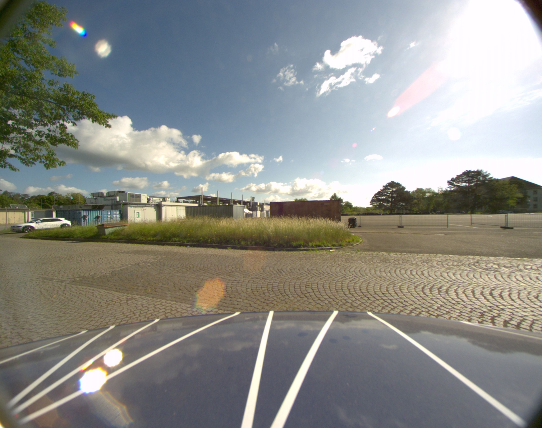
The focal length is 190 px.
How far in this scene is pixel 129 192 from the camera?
31.6 meters

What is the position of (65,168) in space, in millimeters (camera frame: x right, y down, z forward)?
(-13207, -3064, 12144)

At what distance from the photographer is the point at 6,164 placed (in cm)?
1073

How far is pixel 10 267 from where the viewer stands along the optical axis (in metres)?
6.74

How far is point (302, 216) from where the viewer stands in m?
16.4

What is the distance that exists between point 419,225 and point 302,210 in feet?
46.1

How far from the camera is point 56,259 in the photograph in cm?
772

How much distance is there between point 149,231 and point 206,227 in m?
4.35

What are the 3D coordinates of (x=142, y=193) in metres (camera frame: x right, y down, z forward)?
(-23.00, -3.93, 33.66)

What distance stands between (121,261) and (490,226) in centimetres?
2792

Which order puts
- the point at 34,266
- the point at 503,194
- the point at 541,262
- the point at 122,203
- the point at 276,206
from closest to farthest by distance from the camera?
the point at 541,262 → the point at 34,266 → the point at 276,206 → the point at 122,203 → the point at 503,194

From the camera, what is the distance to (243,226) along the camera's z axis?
10.6m

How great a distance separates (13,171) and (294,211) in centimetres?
1795

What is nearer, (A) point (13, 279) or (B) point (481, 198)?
(A) point (13, 279)

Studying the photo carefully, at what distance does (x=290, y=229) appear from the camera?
994 cm

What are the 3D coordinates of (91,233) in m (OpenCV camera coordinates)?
(-14.27, 1.35, 15.04)

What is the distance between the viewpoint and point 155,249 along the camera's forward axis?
399 inches

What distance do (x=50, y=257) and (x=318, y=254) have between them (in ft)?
37.6

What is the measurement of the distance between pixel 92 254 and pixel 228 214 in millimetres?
11153

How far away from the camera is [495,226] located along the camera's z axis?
18.2 meters

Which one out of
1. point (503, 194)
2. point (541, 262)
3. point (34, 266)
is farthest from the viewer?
point (503, 194)

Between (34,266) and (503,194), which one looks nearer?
(34,266)
